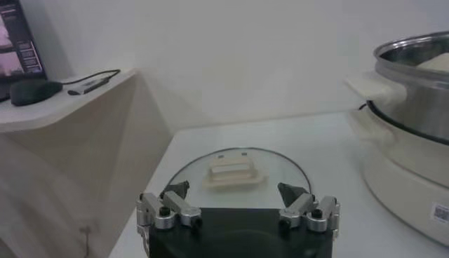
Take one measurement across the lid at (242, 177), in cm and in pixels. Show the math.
Actual size ≈ 27.7 cm
Edges: (173, 176), (308, 179)
Size in pixels = √((308 − 173)² + (179 − 176)²) = 135 px
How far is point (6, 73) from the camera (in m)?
0.614
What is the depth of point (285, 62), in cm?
60.3
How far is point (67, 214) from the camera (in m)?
0.940
